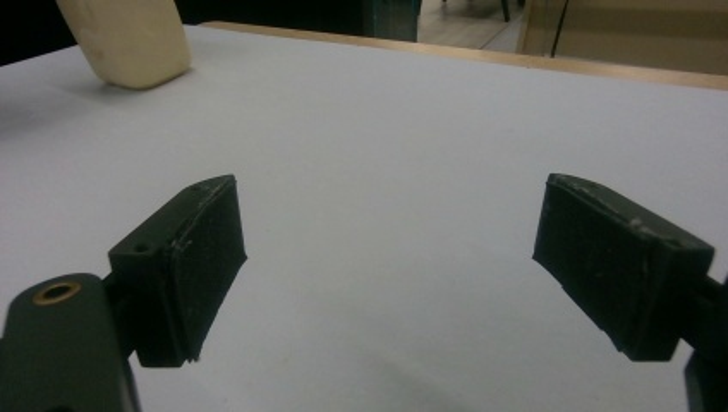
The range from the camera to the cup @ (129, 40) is 35.8 cm.
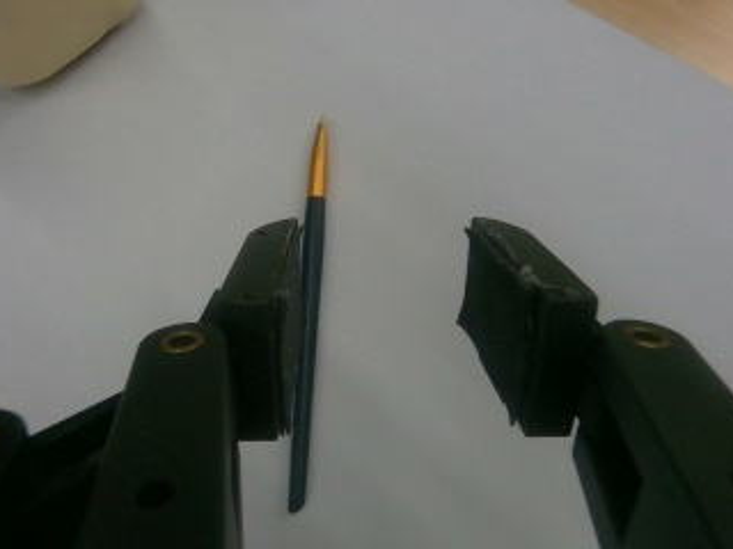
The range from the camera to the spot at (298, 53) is 22.9 cm.
